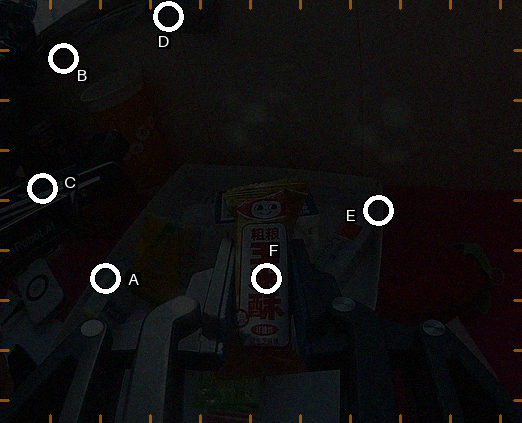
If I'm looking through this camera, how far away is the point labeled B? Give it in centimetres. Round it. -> approximately 35 cm
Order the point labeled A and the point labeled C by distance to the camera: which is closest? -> the point labeled C
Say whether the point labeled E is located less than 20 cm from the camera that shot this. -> no
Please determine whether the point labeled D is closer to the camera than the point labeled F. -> no
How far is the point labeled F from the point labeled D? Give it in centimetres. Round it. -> approximately 30 cm
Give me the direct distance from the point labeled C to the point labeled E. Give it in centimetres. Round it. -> approximately 28 cm
